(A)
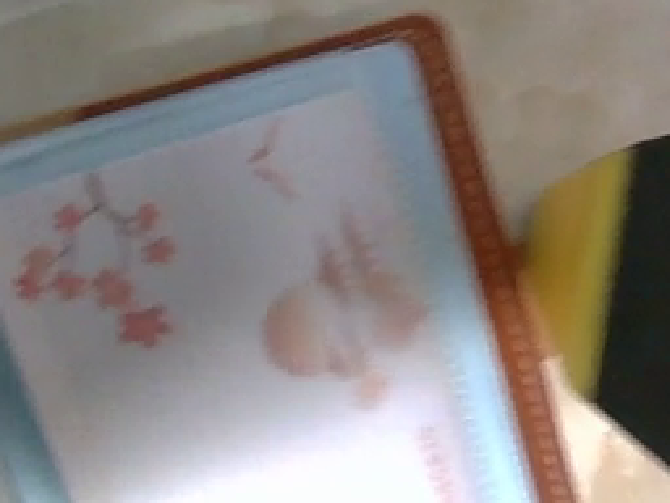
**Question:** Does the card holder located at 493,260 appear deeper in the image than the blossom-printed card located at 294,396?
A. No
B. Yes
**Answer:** B

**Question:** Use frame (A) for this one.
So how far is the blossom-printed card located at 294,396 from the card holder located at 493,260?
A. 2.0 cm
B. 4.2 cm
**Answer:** B

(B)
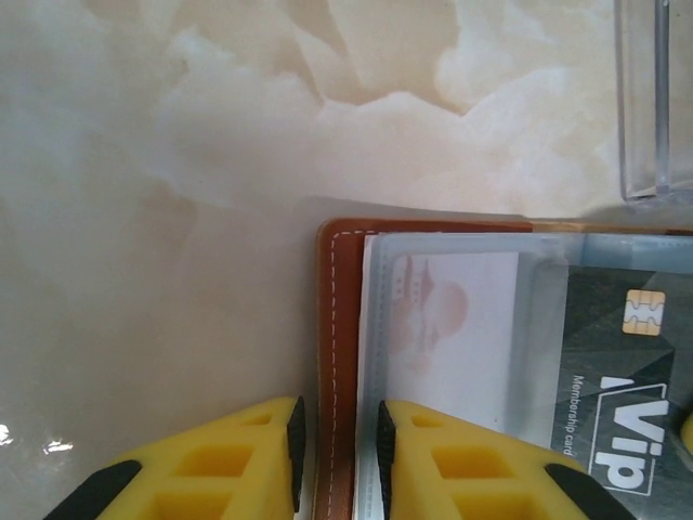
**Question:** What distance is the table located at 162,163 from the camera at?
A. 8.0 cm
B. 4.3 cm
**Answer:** A

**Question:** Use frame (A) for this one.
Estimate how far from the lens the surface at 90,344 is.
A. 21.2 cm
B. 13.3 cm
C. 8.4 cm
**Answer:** B

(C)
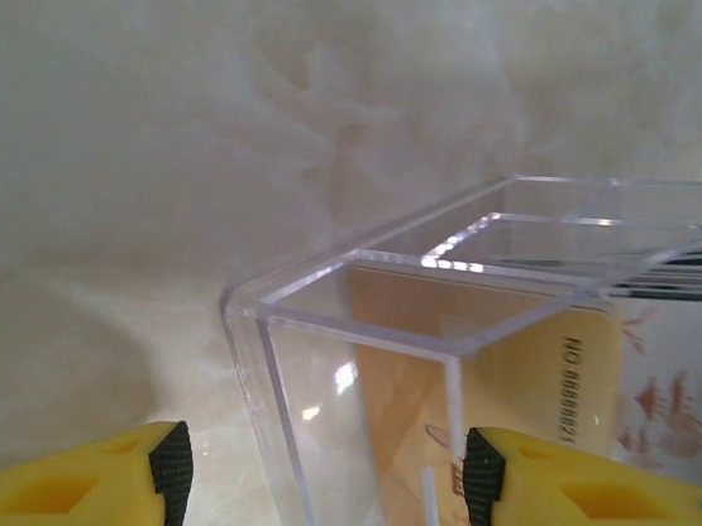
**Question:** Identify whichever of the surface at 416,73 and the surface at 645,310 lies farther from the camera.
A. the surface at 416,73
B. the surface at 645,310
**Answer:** A

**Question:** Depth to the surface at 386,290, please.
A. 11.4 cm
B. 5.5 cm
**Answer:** A

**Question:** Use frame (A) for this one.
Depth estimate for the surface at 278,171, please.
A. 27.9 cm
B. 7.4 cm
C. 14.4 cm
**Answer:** C

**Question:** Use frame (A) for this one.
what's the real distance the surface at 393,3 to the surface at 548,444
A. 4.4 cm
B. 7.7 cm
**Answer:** B

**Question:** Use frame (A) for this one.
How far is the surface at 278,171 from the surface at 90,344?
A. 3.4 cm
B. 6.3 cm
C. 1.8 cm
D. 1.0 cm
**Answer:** A

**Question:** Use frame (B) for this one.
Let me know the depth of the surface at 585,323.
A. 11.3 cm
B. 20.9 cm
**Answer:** A

